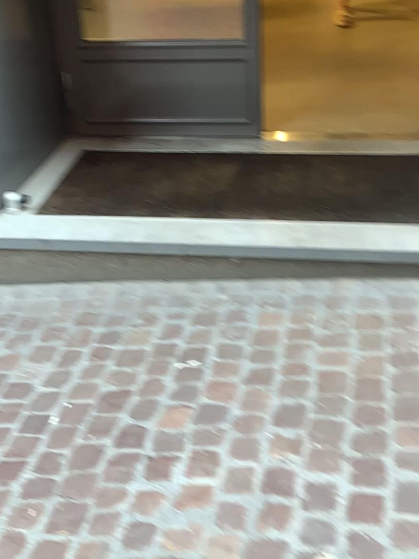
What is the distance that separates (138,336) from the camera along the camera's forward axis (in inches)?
110

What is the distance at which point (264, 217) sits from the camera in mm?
3021

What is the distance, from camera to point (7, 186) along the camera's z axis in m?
3.45

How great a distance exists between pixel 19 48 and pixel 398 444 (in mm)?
2400

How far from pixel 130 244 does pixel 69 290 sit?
0.29 metres

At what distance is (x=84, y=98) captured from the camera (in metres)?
3.89

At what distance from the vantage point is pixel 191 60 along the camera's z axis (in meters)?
3.71

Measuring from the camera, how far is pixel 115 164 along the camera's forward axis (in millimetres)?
3610

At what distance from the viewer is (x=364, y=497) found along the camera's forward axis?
2050 millimetres

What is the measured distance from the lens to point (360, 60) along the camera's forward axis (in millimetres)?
4715

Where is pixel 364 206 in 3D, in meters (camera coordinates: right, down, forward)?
(0.59, -0.28, 3.08)

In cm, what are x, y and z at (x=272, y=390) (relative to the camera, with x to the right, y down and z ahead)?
(19, 33, 245)

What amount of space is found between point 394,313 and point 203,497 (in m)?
0.97

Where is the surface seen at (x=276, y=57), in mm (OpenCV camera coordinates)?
(407, -1357, 4854)

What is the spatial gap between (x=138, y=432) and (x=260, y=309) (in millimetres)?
686

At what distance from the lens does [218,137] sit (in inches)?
149
